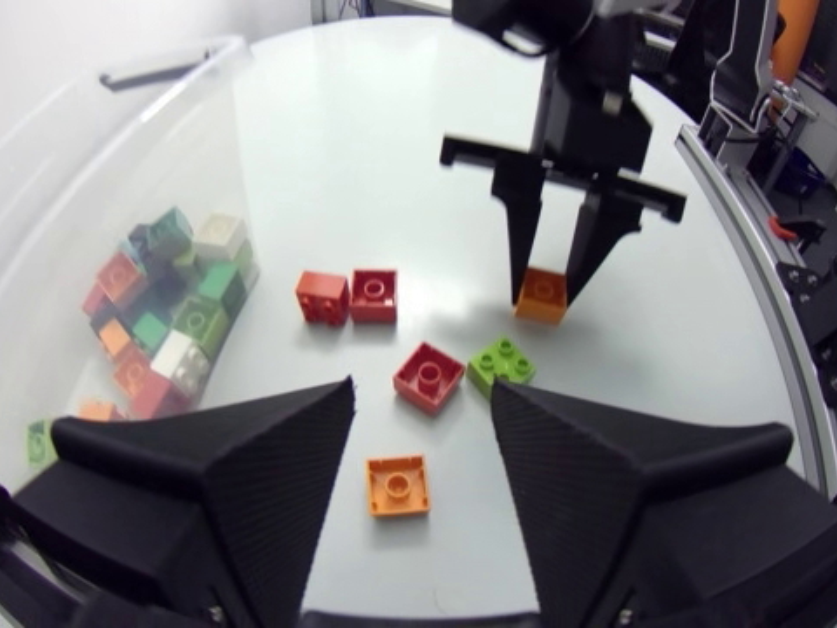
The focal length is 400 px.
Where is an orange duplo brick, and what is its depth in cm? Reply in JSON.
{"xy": [396, 489], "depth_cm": 19.8}
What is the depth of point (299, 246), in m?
0.321
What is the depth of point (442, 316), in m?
0.281
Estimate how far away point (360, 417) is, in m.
0.233
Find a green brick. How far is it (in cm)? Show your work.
Pixel: (501, 360)
Endpoints: (477, 387), (522, 353)
Size in the image = sqrt((522 - 477)^2 + (387 - 353)^2) = 56 px
True size: about 3.5 cm
Depth = focal length * true size / size in the image = 400 * 3.5 / 56 = 25.0 cm
